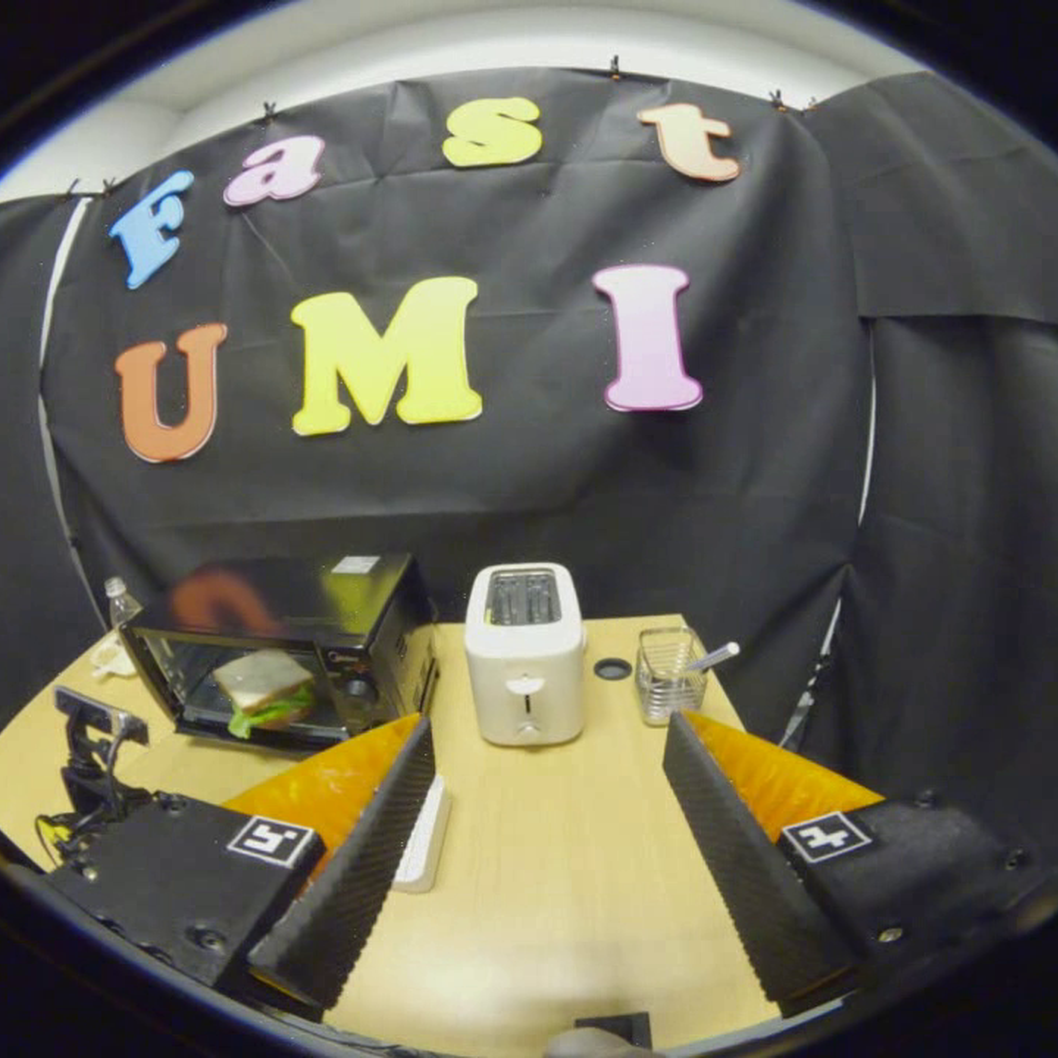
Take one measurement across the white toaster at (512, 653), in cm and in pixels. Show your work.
Real span ~ 11.0 cm
Edge pixels: (466, 653), (582, 653)
Span in pixels = 582 - 466 = 116 px
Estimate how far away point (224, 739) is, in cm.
42.4
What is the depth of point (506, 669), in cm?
43.2
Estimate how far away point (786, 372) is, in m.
0.701
